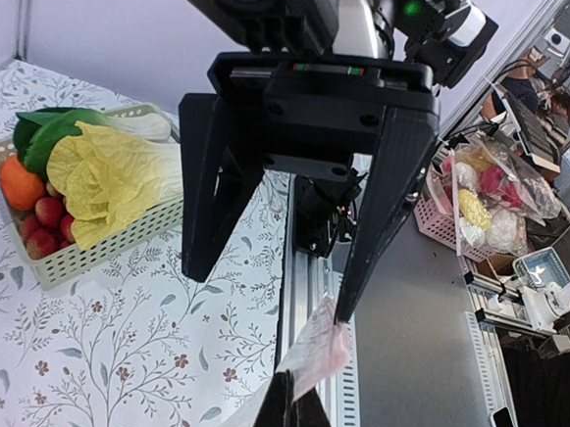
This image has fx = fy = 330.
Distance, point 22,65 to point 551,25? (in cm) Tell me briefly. 117.4 centimetres or so.
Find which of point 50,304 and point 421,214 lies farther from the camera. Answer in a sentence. Point 421,214 is further.
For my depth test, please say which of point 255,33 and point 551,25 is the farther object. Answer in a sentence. Point 551,25 is further away.
